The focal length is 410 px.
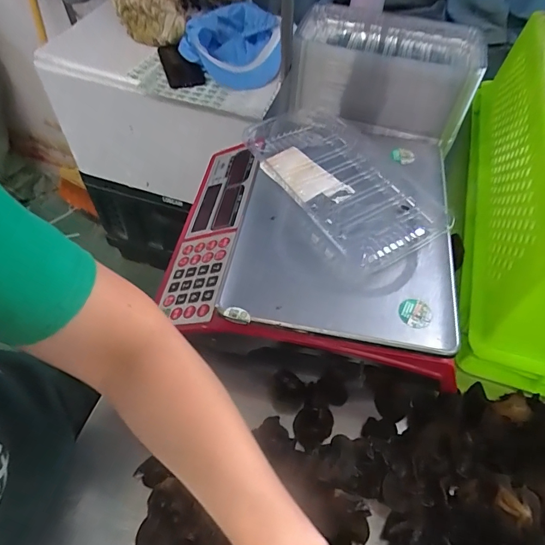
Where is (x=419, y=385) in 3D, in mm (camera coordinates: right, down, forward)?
(153, 117, 419)

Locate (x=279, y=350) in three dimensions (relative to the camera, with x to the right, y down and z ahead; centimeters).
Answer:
(0.7, 8.3, 43.4)

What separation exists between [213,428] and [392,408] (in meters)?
0.251

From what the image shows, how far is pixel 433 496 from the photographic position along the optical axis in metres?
0.350

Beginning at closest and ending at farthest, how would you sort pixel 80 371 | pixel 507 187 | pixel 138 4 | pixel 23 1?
pixel 80 371
pixel 507 187
pixel 138 4
pixel 23 1

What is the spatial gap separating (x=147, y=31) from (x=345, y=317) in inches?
28.20

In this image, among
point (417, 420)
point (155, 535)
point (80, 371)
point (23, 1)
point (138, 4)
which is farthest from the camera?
point (23, 1)

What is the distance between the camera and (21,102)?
112.3cm

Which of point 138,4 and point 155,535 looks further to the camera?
point 138,4

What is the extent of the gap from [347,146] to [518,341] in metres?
0.278

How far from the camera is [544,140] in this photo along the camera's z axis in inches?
16.12

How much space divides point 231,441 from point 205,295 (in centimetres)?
17.3

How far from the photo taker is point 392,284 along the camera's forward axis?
0.385 meters

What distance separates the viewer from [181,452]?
27.7 centimetres

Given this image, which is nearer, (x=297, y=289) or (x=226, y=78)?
(x=297, y=289)

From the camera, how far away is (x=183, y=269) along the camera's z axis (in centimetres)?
45.4

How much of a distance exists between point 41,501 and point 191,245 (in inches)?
10.92

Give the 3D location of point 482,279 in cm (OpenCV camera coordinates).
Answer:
(24.4, 0.9, 47.3)

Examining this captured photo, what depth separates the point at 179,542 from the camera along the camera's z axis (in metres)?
0.345

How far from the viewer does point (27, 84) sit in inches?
43.30

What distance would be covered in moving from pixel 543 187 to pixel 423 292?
159mm

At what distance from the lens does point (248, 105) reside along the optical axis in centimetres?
78.3

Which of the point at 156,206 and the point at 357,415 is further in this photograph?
the point at 156,206
